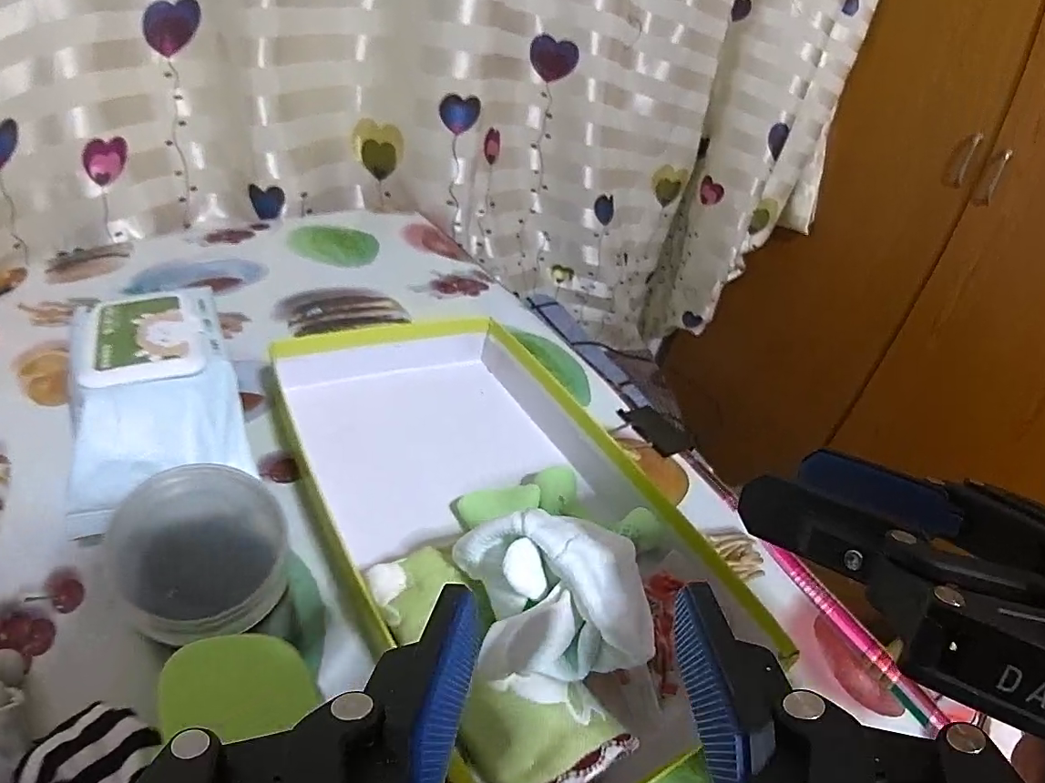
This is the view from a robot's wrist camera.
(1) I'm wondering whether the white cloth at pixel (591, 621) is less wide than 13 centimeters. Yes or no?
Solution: Yes
